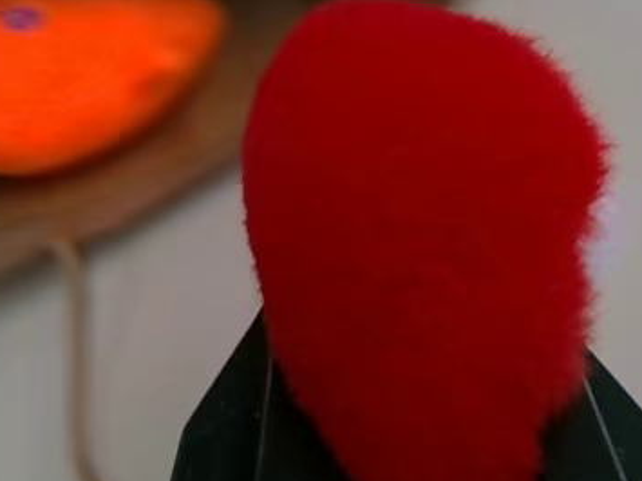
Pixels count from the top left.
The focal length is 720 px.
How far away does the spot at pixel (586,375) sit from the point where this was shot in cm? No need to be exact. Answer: 7 cm.
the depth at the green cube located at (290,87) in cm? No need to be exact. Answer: Not in view.
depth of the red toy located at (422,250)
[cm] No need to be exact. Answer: 6 cm.
